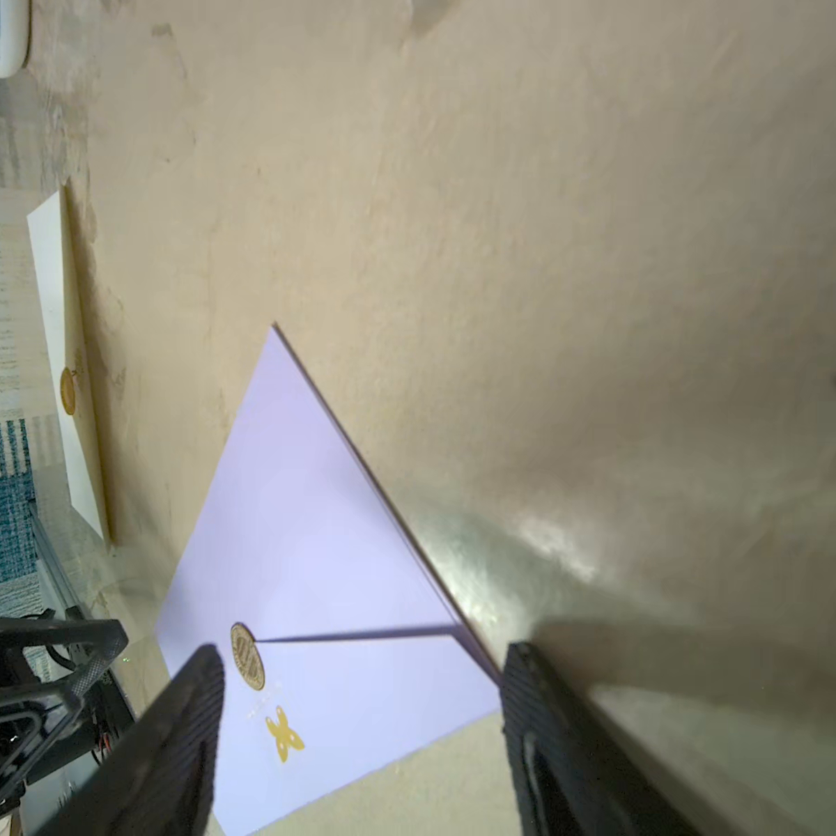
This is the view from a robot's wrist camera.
If the gripper moves 30 millimetres in the direction it points, is it still short of the round gold seal seen at (243, 642), or not?
Yes
How far must I translate sideways so my jaws align with the round gold seal seen at (243, 642) (mm)?
50 left
